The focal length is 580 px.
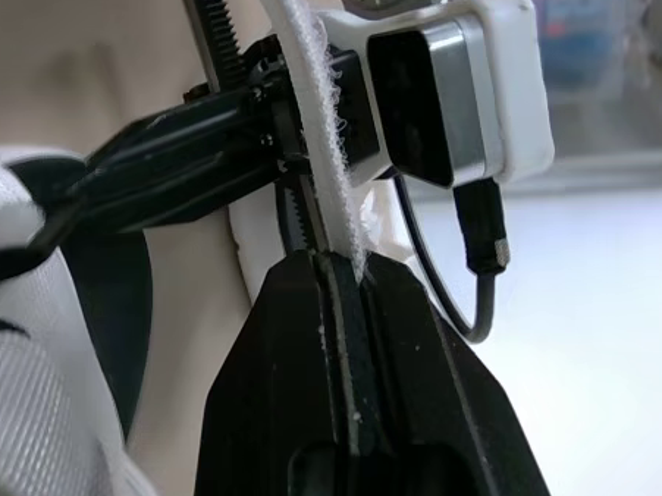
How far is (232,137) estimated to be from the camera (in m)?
0.160

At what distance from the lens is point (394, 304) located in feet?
0.243

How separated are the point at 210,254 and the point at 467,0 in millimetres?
169

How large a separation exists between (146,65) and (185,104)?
0.084m

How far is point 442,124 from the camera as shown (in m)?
0.139

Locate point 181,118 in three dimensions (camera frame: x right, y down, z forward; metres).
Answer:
(-0.040, -0.035, 0.149)

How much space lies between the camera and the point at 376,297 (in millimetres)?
75

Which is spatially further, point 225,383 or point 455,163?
point 455,163

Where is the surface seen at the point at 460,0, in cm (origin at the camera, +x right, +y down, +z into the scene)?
(3.4, -6.5, 14.8)

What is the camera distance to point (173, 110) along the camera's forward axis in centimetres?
15.1

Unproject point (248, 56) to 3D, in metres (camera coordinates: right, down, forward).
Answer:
(-0.027, -0.062, 0.181)

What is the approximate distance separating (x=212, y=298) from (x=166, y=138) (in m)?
0.136

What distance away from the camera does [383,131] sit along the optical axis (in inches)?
6.31

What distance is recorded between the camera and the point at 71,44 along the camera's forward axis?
178 millimetres

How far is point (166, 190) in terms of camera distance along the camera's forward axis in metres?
0.148

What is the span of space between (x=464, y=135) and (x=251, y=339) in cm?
9.2

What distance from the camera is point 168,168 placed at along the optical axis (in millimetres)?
147

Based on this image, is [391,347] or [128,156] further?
[128,156]

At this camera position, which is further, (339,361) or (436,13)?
(436,13)

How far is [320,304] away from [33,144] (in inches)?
4.89
